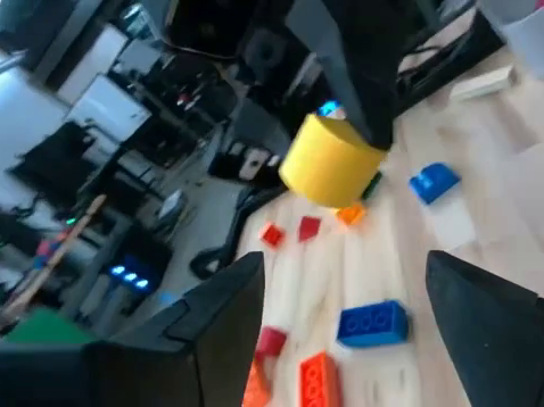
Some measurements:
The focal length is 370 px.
The end effector reaches the red block at column 273, row 338 with its fingertips after moving 5.4 centimetres left, 23.5 centimetres down and 25.3 centimetres forward.
From the viewpoint of this photo, the yellow block at column 328, row 168 is 14.2 centimetres away.
Using the gripper's own axes, the move from the fingertips to the orange block at column 319, row 368 is 0.3 centimetres left, 20.6 centimetres down and 17.5 centimetres forward.
Judging by the wrist camera, the tool tip reaches alignment with the thin blue block at column 373, row 323 by moving down.
Aiming the tool tip at the yellow block at column 328, row 168 without moving forward requires 0.3 centimetres left and 2.0 centimetres up.
To be in line with the thin blue block at column 373, row 323, the fingertips should slide 4.6 centimetres right.
The remaining forward travel before the fingers are even with the thin blue block at column 373, row 323 is 18.1 centimetres.
